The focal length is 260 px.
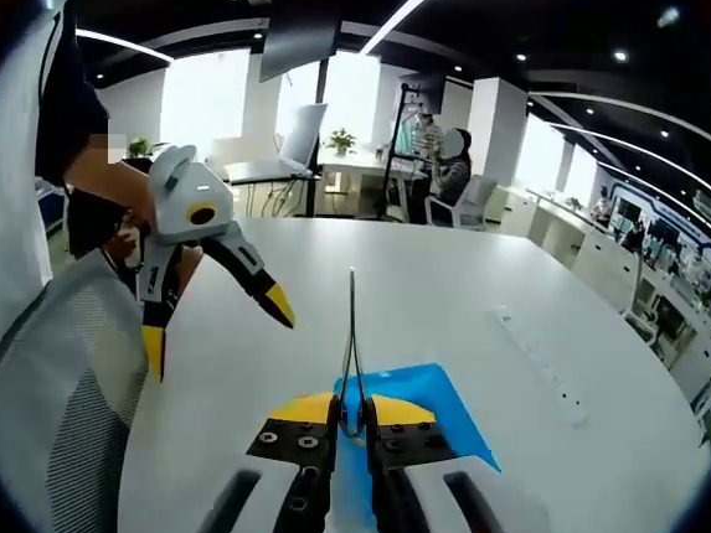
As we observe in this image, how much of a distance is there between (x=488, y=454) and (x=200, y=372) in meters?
0.331

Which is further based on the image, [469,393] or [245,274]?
[469,393]

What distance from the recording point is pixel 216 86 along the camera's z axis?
2.968m

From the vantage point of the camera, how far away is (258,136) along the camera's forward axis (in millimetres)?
3580

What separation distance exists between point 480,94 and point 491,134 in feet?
2.533

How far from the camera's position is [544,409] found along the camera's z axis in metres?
0.261

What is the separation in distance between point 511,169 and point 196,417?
455.3cm

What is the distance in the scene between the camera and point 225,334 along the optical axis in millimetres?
330

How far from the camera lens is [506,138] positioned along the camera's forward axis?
3.181m

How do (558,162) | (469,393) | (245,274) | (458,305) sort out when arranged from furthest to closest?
(558,162) > (458,305) > (469,393) > (245,274)

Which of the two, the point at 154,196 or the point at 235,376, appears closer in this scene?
the point at 154,196

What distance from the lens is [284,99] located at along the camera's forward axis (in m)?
3.366

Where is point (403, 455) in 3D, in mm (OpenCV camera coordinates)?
(14, 56, 62)

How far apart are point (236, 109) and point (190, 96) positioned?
2.901 ft

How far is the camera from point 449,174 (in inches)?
78.99

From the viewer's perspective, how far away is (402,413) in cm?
8.8

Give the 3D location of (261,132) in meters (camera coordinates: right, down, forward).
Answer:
(-1.472, -2.130, 3.551)

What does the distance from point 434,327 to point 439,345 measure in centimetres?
4.0

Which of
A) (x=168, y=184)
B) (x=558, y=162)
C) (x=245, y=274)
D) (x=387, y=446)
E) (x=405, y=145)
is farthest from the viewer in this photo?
(x=558, y=162)

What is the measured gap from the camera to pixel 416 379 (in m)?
0.268

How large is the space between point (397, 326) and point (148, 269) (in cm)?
34.5

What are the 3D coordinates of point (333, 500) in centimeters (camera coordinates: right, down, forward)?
(-2.0, 21.0, 16.5)

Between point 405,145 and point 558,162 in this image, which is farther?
point 558,162
